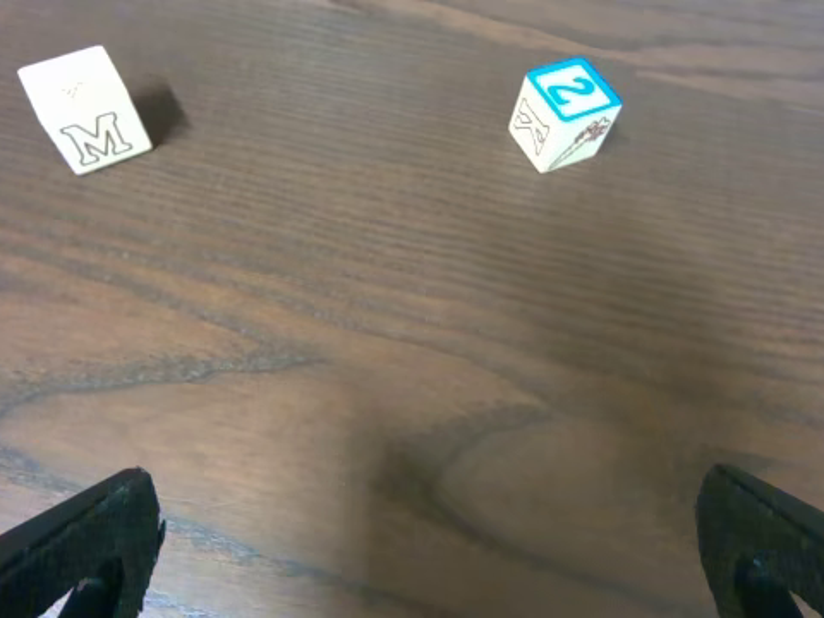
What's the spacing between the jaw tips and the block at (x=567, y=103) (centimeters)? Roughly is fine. About 18 centimeters straight-line.
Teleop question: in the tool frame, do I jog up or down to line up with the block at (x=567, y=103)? Move the gripper up.
